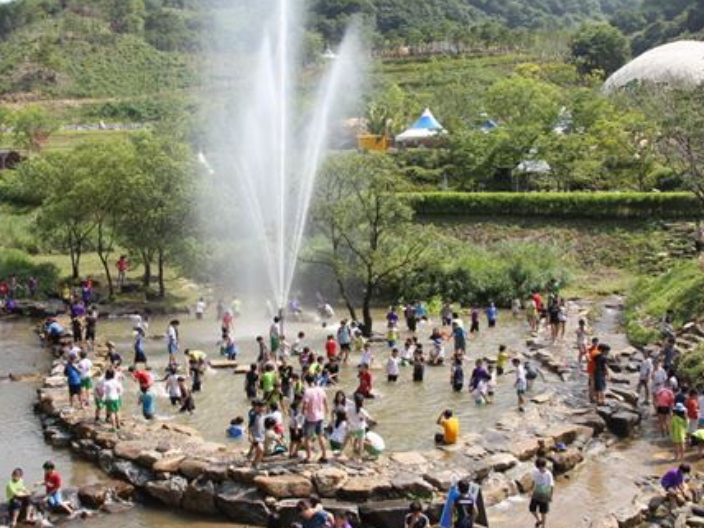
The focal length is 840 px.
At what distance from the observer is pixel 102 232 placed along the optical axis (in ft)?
132

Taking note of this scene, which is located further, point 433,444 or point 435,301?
point 435,301

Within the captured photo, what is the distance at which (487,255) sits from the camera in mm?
37916

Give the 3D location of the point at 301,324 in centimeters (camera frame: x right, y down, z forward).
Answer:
(-182, 219, 3047)

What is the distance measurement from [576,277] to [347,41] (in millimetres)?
14299

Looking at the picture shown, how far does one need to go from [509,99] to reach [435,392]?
38777mm

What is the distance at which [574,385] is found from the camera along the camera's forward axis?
22.8 meters

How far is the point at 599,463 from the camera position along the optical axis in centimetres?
1740

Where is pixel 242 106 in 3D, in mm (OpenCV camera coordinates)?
(-4341, -6265, 33011)

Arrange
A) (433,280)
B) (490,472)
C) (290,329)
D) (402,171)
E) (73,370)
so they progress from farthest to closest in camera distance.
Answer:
(402,171)
(433,280)
(290,329)
(73,370)
(490,472)

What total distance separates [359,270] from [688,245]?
51.7ft

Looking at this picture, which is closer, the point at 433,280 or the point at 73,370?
the point at 73,370

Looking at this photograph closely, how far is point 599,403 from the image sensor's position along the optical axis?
800 inches

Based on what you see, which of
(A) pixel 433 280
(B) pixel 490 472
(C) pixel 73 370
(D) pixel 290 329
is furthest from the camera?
(A) pixel 433 280

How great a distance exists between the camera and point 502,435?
58.0 ft

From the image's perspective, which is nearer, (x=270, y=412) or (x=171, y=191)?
(x=270, y=412)

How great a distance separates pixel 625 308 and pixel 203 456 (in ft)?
67.1

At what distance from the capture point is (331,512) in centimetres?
1401

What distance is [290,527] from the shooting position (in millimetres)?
13620

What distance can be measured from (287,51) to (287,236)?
7291 millimetres

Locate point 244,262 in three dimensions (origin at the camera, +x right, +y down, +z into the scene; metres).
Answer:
(-4.72, -0.08, 36.69)

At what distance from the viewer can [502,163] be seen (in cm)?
4844

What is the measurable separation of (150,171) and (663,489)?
24817 mm
